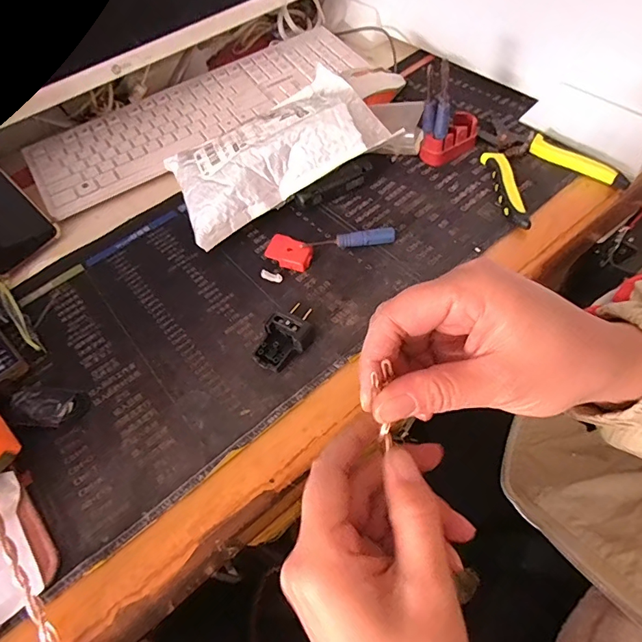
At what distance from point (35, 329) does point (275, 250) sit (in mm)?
233

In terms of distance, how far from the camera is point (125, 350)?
384mm

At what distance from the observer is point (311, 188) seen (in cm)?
44.0

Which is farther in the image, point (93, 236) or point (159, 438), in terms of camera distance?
point (93, 236)

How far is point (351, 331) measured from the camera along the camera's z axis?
14.46 inches

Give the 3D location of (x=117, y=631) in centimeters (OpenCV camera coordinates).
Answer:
(-12.8, 19.4, 27.8)

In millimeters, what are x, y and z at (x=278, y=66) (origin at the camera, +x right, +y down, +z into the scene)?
(-56, -334, 583)

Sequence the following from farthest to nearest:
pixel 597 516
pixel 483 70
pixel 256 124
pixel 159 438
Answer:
pixel 483 70
pixel 256 124
pixel 159 438
pixel 597 516

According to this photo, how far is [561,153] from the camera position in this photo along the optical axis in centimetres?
44.7

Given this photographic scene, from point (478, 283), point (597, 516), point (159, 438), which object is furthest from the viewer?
point (159, 438)

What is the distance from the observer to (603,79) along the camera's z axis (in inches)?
17.04

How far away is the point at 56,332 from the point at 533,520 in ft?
1.39

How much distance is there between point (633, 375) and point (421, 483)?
111 mm

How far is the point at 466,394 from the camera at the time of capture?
19.7cm

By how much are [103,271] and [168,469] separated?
0.23 meters

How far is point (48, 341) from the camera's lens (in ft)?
1.31

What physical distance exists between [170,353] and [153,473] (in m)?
0.10

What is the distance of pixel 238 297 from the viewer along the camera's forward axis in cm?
40.2

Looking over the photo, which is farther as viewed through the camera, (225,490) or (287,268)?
(287,268)

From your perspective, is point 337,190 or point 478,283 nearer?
point 478,283

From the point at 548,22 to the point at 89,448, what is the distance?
0.59 meters

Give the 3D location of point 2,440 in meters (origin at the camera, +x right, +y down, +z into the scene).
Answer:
(-0.219, 0.083, 0.306)

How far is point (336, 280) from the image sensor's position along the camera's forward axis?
40.0 centimetres
